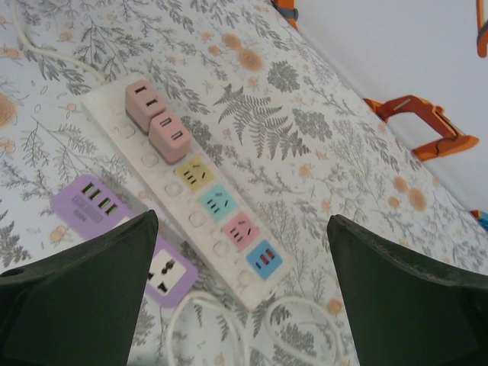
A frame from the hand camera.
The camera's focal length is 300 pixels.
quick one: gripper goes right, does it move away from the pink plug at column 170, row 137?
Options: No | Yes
Yes
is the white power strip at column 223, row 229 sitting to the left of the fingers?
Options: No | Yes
Yes
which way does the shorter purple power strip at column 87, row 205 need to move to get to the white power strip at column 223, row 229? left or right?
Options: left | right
right
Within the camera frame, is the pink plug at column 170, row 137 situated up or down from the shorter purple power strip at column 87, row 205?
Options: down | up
up
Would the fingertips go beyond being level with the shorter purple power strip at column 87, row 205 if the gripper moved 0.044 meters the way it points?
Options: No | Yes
No
